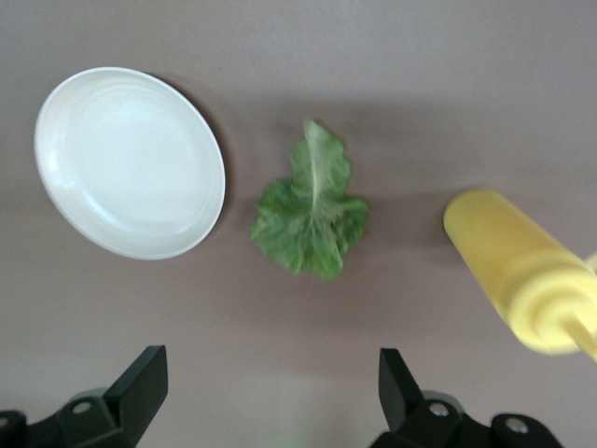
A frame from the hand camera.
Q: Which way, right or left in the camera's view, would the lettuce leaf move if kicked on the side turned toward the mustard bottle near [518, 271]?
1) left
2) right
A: 1)
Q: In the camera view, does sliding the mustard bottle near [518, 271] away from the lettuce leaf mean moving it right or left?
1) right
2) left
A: 1)
